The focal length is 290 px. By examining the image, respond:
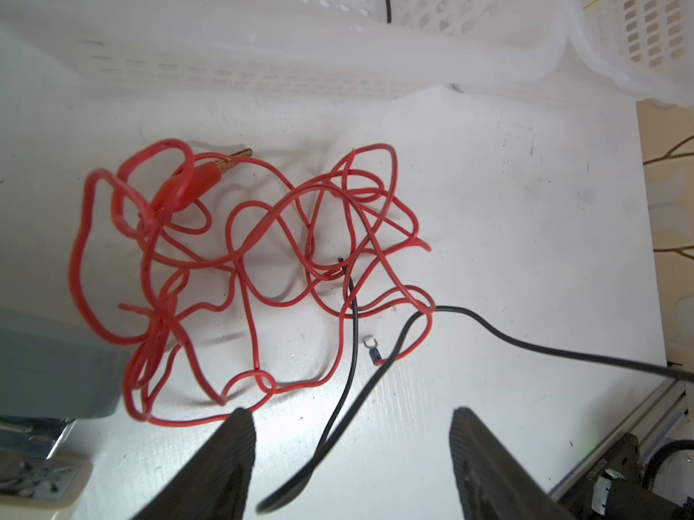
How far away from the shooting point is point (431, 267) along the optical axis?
23.8 centimetres

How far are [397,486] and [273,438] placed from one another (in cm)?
10.7

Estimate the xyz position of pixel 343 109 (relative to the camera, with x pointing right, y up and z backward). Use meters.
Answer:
(-0.002, 0.101, -0.208)

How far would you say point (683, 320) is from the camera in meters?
0.466

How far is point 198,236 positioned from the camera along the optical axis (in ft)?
0.540

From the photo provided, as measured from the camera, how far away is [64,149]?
14.2cm

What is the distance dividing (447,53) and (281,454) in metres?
0.214

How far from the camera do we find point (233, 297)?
0.171 m

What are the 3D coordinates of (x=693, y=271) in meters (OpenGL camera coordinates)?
(0.554, -0.016, -0.448)

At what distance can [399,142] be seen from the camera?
22.8 cm

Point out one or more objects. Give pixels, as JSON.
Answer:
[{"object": "black cable", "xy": [524, 344]}]

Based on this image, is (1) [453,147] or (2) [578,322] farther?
(2) [578,322]

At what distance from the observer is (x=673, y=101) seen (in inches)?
8.74

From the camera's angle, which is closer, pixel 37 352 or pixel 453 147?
pixel 37 352

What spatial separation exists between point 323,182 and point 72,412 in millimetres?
156

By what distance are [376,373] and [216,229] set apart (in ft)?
0.464

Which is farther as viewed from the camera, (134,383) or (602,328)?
(602,328)

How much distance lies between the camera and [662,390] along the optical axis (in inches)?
17.11
